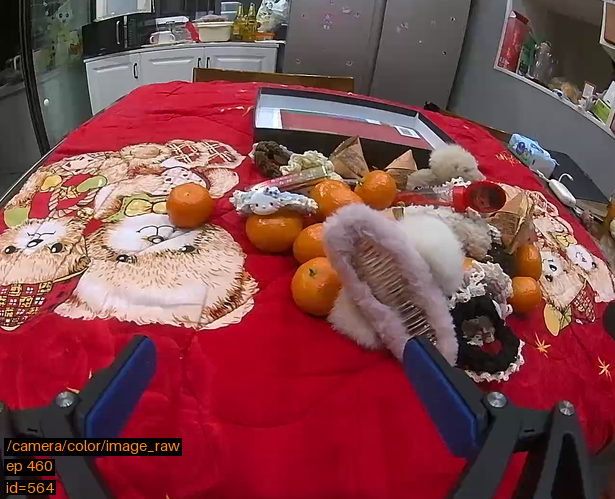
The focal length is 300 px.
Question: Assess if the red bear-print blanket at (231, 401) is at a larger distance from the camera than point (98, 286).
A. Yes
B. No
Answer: B.

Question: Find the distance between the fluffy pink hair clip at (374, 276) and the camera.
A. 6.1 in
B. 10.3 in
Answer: A.

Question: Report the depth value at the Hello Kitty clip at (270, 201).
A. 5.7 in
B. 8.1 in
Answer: B.

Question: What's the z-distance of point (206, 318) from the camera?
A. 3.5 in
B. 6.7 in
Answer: B.

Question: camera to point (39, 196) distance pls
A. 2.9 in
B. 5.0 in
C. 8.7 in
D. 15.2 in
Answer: C.

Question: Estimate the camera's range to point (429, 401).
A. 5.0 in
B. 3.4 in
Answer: B.

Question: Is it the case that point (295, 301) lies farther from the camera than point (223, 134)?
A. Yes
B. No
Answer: B.

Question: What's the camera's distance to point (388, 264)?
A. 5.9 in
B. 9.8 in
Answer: A.

